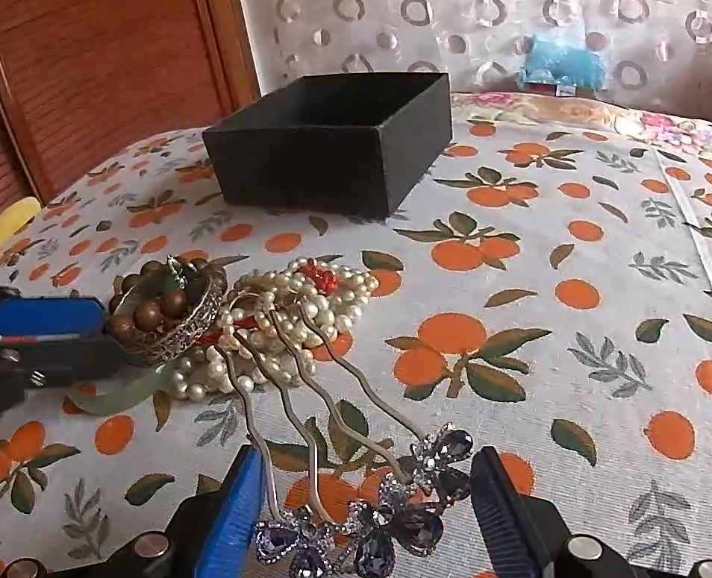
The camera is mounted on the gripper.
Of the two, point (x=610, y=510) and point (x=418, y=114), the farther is point (x=418, y=114).
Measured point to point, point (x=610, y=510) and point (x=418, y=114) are 0.236 metres apart.
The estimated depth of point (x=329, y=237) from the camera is 0.258 metres.
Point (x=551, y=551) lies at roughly 0.068 metres from the camera.
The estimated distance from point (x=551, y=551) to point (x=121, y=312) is 0.195 metres.
